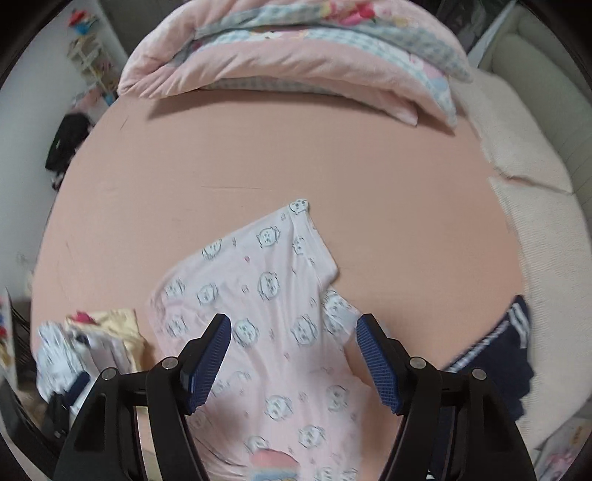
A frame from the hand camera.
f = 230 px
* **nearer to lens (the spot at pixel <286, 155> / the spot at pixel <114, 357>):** The spot at pixel <114, 357>.
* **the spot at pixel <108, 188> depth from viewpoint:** 19 in.
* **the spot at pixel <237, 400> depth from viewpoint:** 12 in.
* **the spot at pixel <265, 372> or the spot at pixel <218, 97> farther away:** The spot at pixel <218, 97>.
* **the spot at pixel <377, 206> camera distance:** 15 in.
